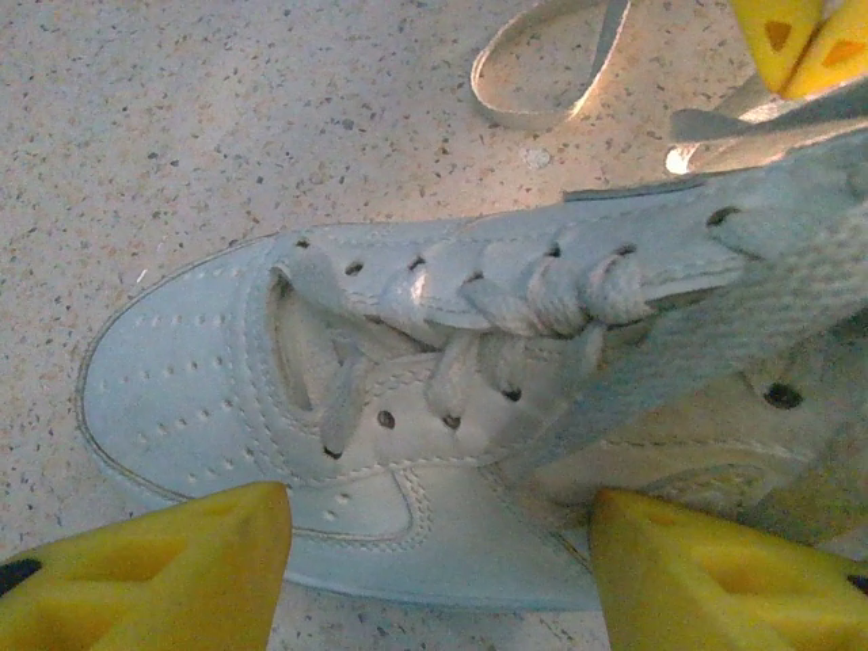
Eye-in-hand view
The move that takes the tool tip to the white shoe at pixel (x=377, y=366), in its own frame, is 0.012 m left, 0.022 m up and 0.015 m forward.
